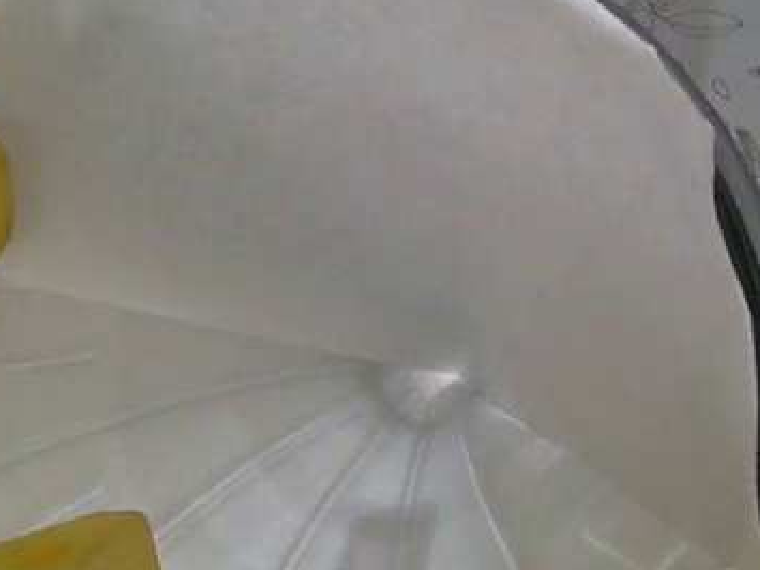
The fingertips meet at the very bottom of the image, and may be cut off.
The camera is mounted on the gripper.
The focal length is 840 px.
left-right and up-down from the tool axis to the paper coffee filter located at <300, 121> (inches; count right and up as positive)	(-0.7, 1.5)
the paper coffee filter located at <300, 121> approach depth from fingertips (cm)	3.3
